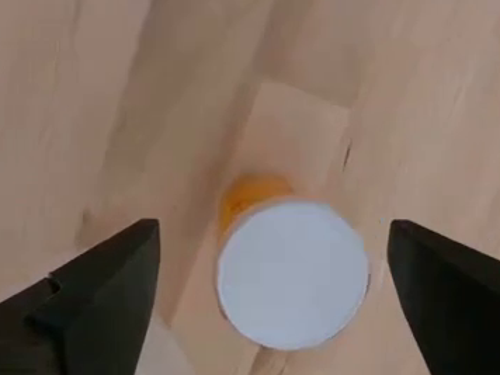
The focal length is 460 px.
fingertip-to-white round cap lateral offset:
Right by 0.5 cm.
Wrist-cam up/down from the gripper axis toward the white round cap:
Down.
